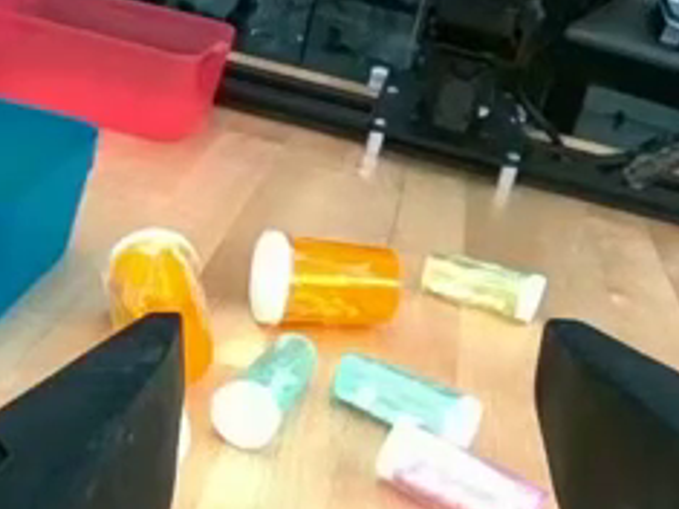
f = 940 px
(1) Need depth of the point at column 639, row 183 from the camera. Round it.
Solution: 76 cm
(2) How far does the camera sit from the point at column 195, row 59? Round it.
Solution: 63 cm
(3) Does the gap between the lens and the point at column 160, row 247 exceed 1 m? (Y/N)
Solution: N
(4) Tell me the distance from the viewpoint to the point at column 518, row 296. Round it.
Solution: 53 cm
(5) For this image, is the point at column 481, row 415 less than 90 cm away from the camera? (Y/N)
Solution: Y
